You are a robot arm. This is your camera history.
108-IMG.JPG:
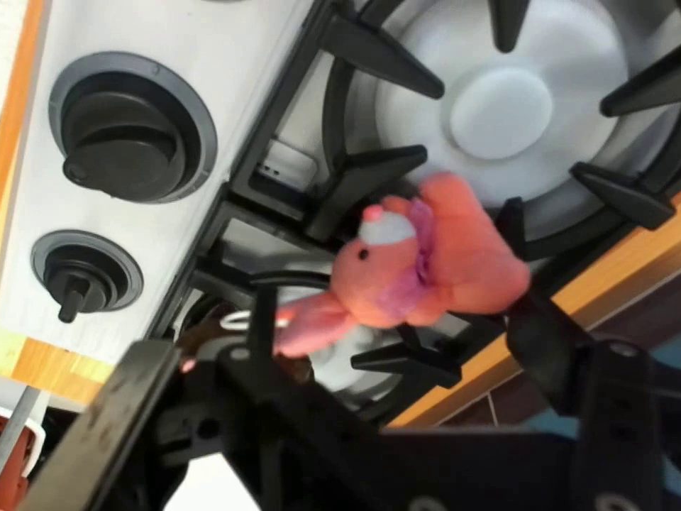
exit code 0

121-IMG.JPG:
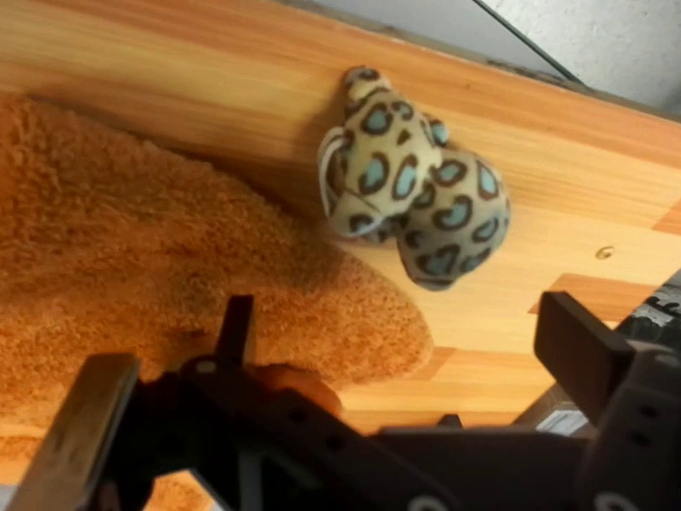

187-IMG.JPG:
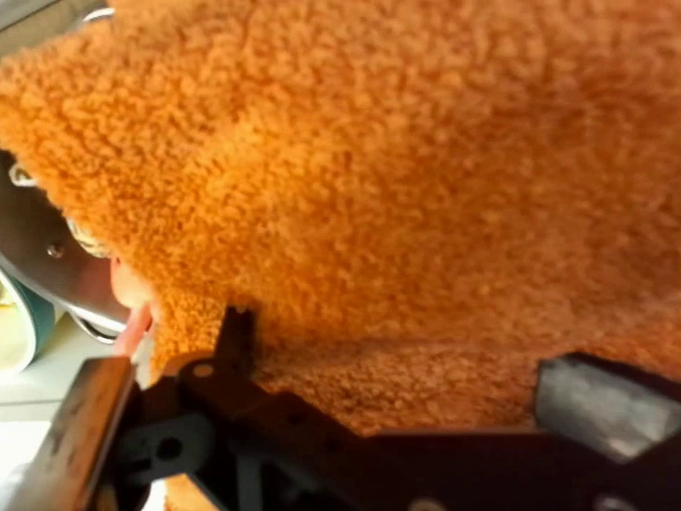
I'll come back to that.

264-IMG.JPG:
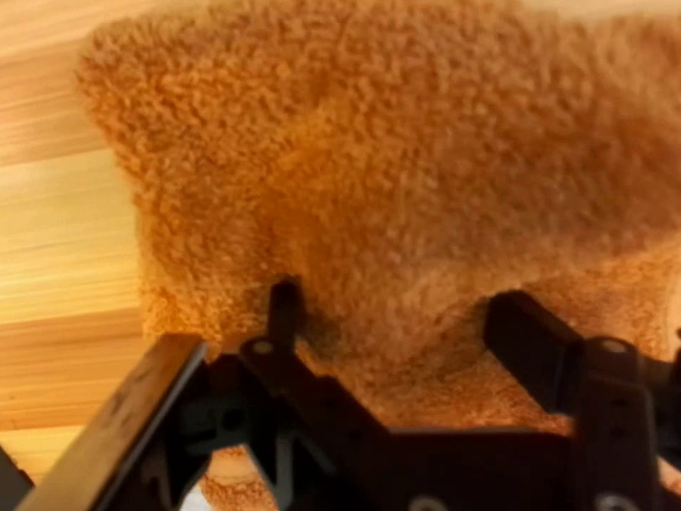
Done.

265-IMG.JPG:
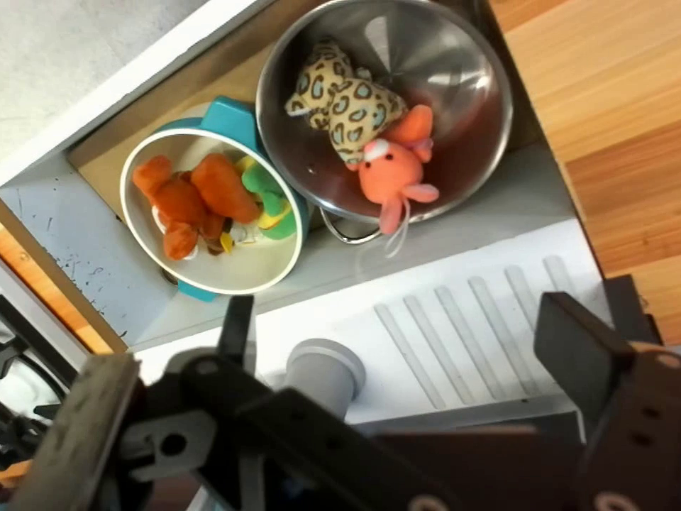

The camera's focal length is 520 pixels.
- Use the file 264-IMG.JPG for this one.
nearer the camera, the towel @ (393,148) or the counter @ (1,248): The towel
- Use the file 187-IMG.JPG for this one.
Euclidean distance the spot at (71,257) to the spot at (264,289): 0.144 m
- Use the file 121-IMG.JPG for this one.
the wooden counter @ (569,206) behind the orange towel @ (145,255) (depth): 0.054 m
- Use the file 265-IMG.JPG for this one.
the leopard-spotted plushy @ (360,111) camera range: 0.284 m
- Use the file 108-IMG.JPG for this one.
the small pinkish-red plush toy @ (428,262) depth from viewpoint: 0.156 m
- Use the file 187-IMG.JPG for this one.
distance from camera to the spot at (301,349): 0.142 m
